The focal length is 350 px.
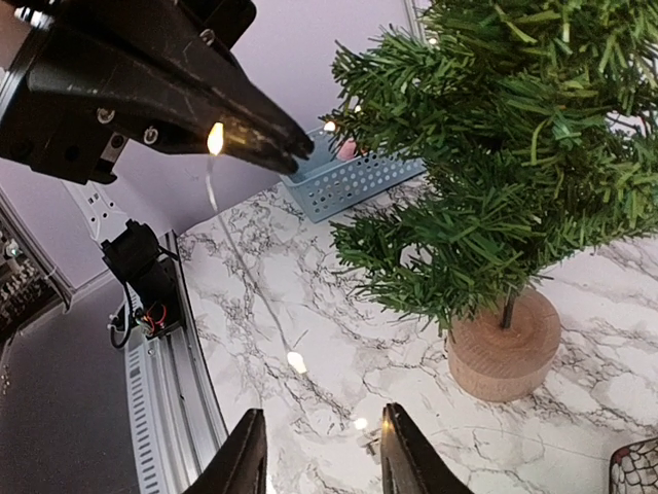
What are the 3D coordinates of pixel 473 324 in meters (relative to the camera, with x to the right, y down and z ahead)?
(0.140, 0.073, 0.297)

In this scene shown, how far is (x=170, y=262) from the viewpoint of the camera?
0.63 metres

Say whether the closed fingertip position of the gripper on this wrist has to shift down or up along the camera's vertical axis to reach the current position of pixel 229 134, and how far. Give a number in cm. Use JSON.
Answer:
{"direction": "up", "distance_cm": 7.5}

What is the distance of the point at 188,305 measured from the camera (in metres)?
0.53

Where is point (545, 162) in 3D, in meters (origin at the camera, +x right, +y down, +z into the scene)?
(0.100, -0.036, 0.133)

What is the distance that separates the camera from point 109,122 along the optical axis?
9.7 centimetres

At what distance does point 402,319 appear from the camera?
0.39 meters

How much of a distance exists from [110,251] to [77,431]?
0.27m

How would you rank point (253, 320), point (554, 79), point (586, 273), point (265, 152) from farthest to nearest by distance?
point (253, 320) → point (586, 273) → point (554, 79) → point (265, 152)

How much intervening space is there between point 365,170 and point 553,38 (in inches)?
18.71

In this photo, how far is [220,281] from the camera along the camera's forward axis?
545mm

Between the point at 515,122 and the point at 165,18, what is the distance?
0.14 meters

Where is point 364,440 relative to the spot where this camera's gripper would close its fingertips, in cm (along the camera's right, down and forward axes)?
(4.0, 12.9, 19.7)

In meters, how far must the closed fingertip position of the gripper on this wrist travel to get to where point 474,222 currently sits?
0.09

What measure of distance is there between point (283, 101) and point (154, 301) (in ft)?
1.60

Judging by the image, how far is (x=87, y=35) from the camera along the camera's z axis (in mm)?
66

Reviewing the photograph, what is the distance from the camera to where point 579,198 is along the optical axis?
0.15 metres

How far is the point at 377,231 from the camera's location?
19.4 centimetres

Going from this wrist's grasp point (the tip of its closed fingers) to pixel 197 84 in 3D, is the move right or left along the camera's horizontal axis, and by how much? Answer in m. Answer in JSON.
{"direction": "left", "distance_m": 0.028}

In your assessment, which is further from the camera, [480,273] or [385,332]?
[385,332]

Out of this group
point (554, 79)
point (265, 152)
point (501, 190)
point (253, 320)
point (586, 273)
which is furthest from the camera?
point (253, 320)

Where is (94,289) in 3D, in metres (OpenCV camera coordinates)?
(-0.489, 0.098, 0.656)

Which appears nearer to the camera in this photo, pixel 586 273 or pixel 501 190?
pixel 501 190

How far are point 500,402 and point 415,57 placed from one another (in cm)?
29.2

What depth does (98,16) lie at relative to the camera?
0.214 ft

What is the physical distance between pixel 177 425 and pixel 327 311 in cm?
23.2

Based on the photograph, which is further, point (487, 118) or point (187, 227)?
point (187, 227)
